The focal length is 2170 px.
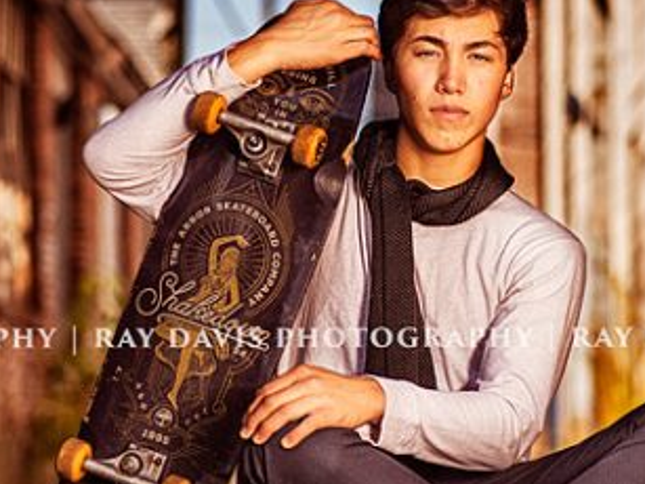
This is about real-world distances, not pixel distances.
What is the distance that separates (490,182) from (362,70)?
0.31 m

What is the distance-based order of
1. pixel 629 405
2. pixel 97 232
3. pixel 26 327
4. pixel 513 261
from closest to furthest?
pixel 513 261, pixel 629 405, pixel 26 327, pixel 97 232

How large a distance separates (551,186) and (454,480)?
54.6ft

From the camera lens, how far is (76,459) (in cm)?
382

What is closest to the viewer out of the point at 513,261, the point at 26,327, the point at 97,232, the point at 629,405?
the point at 513,261

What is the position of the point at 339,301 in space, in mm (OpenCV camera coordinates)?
(30, 107, 3886)

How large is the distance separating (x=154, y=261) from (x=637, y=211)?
10310 mm

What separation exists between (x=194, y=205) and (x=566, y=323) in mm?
702

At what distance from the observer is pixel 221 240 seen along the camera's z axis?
3879 mm

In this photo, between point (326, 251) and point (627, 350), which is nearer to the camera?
point (326, 251)

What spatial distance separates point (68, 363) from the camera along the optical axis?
14.6m

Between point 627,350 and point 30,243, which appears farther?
point 30,243

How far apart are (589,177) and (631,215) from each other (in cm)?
299

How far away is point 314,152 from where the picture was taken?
3843 millimetres

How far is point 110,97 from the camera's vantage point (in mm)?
23125

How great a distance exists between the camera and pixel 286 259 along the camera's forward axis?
385 centimetres

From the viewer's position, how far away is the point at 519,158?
24097 mm

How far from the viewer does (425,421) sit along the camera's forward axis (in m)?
3.62

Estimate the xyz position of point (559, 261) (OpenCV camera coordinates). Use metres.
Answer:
(0.42, 0.04, 3.79)

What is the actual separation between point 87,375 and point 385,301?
10777 mm

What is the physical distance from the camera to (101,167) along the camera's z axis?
12.8ft

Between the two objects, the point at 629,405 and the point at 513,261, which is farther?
the point at 629,405

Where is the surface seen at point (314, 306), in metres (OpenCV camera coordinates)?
(-0.01, 0.12, 3.93)
